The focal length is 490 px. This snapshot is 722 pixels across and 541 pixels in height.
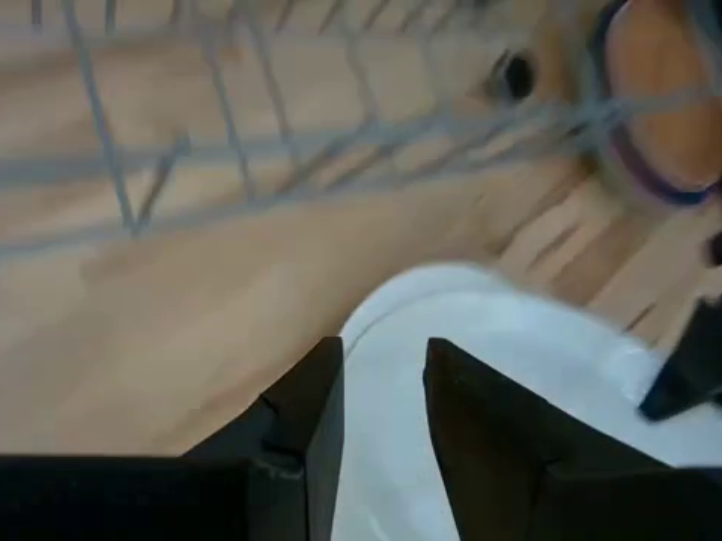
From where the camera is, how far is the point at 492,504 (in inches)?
2.70

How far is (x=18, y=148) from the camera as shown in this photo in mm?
241

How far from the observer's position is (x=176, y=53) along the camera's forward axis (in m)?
0.294

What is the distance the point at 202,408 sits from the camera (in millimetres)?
270

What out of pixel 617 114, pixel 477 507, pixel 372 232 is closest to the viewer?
pixel 477 507

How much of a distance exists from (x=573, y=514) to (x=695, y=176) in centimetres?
55.8

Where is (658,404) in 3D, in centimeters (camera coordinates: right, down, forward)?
(18.4, 8.4, 31.4)

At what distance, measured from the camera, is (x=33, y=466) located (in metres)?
0.033

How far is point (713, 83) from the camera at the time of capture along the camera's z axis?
1.859 feet

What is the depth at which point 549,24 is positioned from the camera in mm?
518

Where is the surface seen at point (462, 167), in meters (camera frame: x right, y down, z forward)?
(0.084, -0.086, 0.415)

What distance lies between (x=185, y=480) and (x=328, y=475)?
50 millimetres

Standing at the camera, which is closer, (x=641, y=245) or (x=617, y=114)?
(x=617, y=114)

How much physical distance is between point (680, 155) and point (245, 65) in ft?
1.468

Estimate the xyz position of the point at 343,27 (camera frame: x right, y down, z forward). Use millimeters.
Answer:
(-14, -183, 368)

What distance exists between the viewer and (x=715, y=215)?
63.5 cm

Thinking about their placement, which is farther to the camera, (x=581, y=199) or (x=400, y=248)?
(x=581, y=199)

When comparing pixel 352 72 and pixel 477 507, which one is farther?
pixel 352 72

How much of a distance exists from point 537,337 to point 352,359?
161 mm

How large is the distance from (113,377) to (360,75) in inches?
10.69

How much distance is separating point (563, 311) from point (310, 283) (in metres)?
0.210

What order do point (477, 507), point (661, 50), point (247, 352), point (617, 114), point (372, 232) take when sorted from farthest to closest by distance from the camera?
point (661, 50) > point (617, 114) > point (372, 232) > point (247, 352) > point (477, 507)

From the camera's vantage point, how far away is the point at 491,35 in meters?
0.463
